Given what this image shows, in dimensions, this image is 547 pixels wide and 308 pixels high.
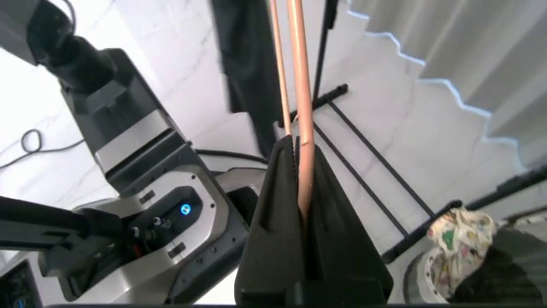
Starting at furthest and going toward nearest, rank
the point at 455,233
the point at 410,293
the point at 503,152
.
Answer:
the point at 503,152 → the point at 410,293 → the point at 455,233

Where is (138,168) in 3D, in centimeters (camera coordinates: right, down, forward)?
(-23.4, 2.5, 48.9)

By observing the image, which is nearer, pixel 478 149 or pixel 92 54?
pixel 92 54

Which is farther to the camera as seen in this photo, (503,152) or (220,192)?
(503,152)

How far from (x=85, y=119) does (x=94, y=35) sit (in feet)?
4.866

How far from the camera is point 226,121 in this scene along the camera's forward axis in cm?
132.3

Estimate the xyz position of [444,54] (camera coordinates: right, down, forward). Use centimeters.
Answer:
(79.8, -45.9, 125.9)

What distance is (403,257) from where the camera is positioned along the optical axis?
103.0cm

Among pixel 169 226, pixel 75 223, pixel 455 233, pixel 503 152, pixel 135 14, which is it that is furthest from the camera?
pixel 135 14

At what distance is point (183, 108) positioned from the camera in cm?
137.0

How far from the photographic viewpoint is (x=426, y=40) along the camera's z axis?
1.340 meters

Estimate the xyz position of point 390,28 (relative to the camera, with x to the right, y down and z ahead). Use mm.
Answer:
(655, -687, 1505)

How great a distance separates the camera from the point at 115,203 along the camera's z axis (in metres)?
0.435

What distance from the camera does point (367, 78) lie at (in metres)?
1.428

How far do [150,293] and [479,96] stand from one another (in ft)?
4.836

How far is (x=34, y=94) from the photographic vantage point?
55.49 inches

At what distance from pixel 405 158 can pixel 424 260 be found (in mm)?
640

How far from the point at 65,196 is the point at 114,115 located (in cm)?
90.0

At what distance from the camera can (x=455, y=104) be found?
132.4 centimetres

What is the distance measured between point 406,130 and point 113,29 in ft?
5.749

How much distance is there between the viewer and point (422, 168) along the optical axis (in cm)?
119.6

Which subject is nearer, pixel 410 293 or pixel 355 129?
pixel 410 293

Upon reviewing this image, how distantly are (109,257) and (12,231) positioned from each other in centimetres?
13.9
